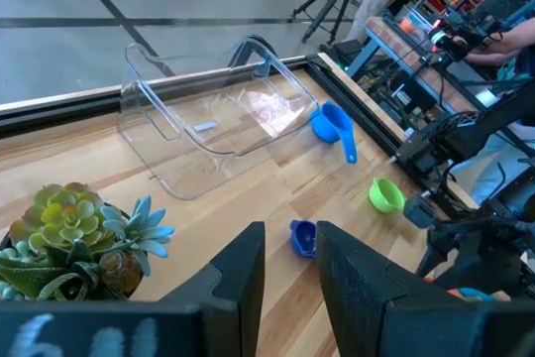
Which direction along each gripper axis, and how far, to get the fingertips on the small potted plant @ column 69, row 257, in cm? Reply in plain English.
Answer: Measured from the fingertips in the gripper frame, the small potted plant @ column 69, row 257 lies 14.1 centimetres to the left, 6.5 centimetres down and 8.6 centimetres forward.
